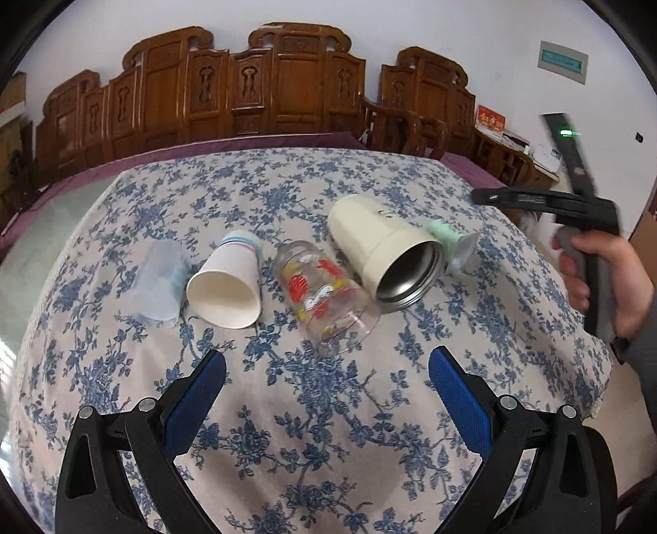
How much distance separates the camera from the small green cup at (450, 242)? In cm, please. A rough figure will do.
Roughly 32 centimeters.
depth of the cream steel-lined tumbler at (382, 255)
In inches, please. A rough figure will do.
Roughly 9 inches.
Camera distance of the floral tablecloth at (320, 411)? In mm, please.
Roughly 192 millimeters.
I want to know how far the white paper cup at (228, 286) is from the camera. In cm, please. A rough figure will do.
Roughly 21 centimeters.
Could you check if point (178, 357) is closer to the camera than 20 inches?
Yes.
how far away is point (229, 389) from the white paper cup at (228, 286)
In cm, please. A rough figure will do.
Roughly 9 centimeters.
